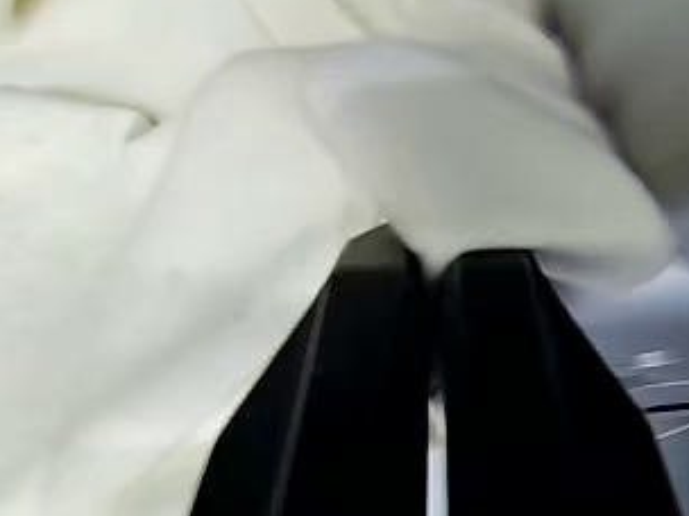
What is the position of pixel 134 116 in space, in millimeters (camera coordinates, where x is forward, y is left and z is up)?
(151, 42, 29)

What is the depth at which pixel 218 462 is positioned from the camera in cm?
6.6

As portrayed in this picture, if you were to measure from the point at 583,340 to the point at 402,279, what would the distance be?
2.0cm

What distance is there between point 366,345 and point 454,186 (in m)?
0.028

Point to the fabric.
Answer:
(443,157)

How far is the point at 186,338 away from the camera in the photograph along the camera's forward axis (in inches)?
4.76

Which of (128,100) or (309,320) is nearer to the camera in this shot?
(309,320)

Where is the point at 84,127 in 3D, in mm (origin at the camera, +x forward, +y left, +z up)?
(154, 52, 27)

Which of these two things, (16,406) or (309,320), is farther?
(16,406)

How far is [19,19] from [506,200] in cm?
13.1

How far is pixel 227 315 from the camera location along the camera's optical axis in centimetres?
11.7

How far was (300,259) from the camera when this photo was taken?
0.115 metres

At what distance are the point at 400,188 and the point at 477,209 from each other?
0.035 ft

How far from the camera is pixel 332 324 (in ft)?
0.230

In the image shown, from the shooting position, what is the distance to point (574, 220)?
88mm

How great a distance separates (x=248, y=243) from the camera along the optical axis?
122 mm

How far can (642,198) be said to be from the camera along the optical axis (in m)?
0.094
